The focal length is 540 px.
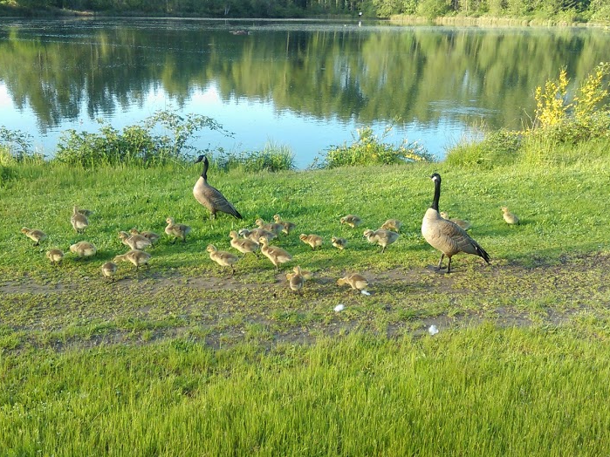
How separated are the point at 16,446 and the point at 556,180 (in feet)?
40.4

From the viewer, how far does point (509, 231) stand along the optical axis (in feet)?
31.9

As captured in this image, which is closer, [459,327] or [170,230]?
[459,327]

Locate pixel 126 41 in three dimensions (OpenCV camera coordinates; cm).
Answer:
(-1660, -1744, 4962)

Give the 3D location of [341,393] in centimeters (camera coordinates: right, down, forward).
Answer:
(30, 136, 447)

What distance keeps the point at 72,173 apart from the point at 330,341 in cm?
993

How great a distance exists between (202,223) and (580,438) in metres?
6.97

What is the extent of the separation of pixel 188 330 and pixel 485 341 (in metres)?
3.06

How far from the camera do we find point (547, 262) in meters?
8.14

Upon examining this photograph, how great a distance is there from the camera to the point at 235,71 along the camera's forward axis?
119 ft

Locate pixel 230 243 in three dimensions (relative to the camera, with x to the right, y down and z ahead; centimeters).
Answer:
(-117, 24, 846)

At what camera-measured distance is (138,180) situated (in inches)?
501

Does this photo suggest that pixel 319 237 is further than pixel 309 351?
Yes

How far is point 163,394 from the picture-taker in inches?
175

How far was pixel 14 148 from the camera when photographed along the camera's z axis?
16.4 metres

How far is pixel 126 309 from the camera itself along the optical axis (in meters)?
6.31

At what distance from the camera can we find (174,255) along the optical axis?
8.16m

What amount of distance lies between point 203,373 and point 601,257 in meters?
6.47

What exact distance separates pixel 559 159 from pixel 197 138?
11601 mm

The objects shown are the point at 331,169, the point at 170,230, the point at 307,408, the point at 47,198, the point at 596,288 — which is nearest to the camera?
the point at 307,408

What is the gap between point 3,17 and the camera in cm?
6937

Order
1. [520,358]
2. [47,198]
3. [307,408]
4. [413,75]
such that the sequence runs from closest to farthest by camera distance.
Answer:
[307,408]
[520,358]
[47,198]
[413,75]

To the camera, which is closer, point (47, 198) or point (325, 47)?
point (47, 198)
